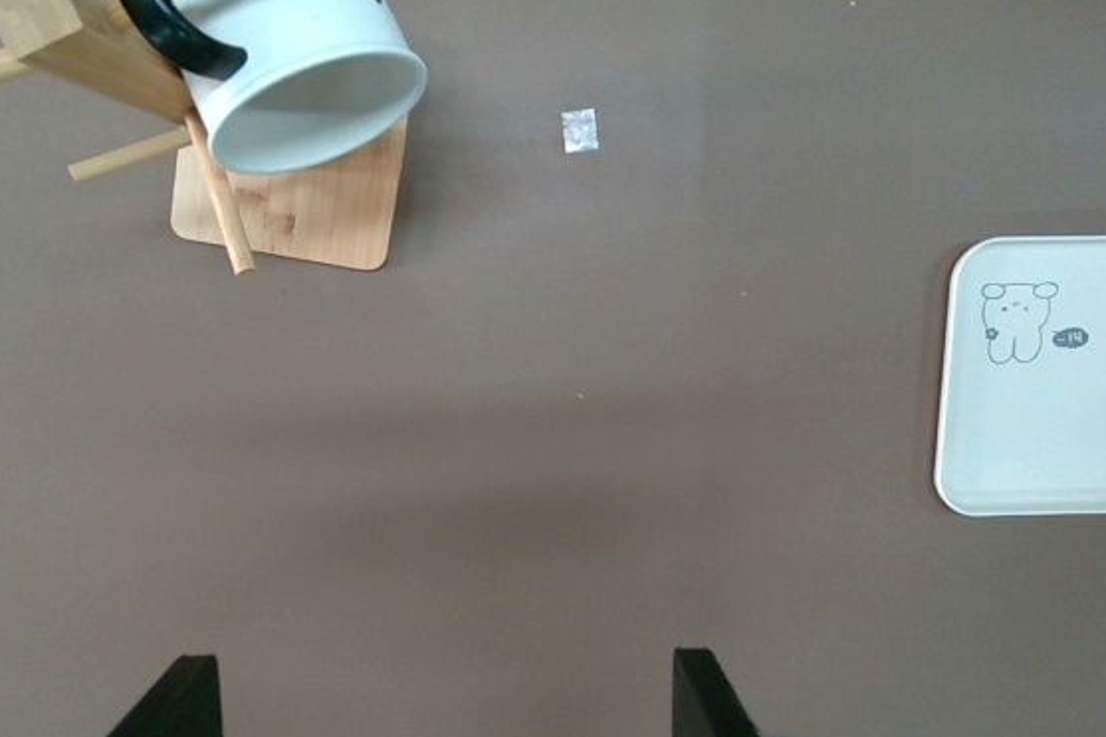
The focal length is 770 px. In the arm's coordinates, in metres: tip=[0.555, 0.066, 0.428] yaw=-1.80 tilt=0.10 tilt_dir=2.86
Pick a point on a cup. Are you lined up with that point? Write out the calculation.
Cup: pixel (288, 48)
Spot straight below the gripper: (489, 357)
Offset right in the image: about -0.063 m
Offset up in the image: about 0.159 m
Image right, in the arm's axes = (cos(yaw), sin(yaw)) = (cos(-1.80), sin(-1.80)) = (-0.227, -0.974)
Image up, in the arm's axes = (-sin(yaw), cos(yaw)) = (0.974, -0.227)
Move = offset right * image right + offset up * image up = -0.063 * (-0.227, -0.974) + 0.159 * (0.974, -0.227) = (0.169, 0.025) m
Goal = tip + move = (0.555, 0.066) + (0.169, 0.025) = (0.724, 0.091) m
Distance to move = sqrt(0.169^2 + 0.025^2) = 0.171 m
Lined up (within 0.02 m)? 0.171 >= 0.02, so no
